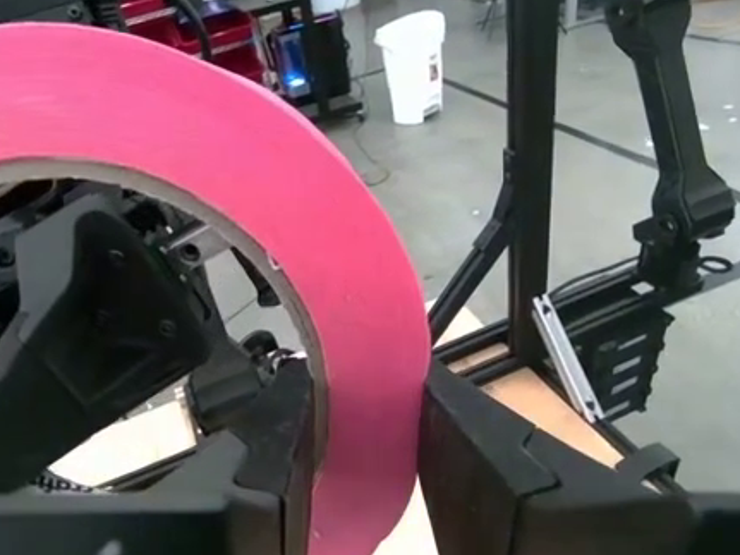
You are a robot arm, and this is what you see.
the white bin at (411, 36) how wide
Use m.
roughly 0.378 metres

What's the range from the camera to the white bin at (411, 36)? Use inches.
roughly 139.7 inches

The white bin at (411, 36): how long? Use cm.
roughly 69.2 centimetres

